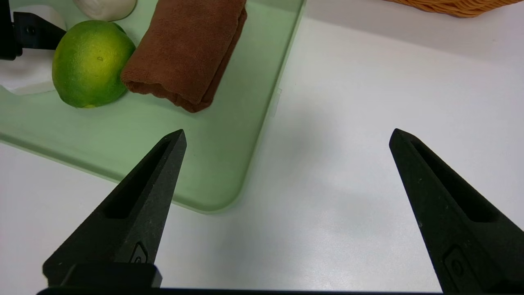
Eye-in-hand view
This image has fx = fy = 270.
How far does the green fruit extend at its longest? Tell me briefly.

That's around 7.9cm.

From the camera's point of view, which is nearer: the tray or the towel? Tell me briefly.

The towel is closer.

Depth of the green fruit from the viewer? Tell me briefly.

22.6cm, roughly.

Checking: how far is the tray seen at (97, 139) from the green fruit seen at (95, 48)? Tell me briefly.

Just about 9.7cm.

